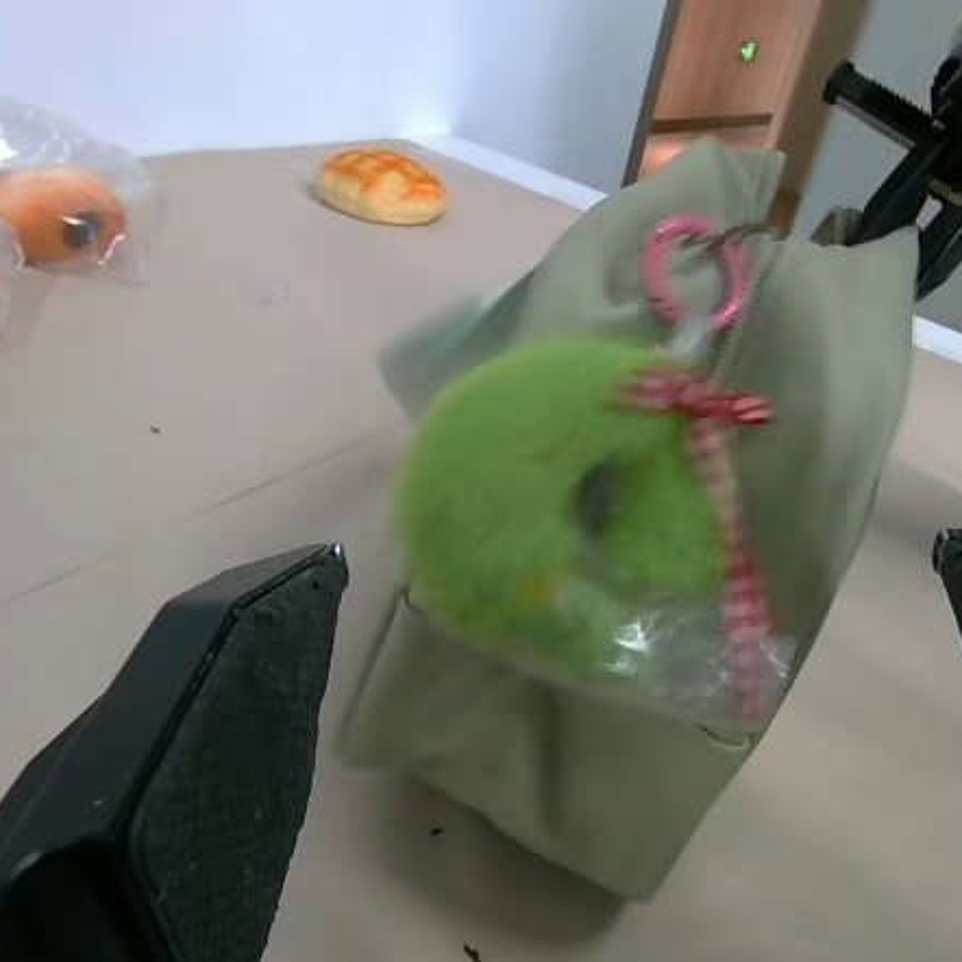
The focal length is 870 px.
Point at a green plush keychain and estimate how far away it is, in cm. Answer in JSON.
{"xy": [547, 501], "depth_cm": 14.0}
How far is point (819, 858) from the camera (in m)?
0.25
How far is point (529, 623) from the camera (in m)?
0.14
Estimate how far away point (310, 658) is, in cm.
9.1
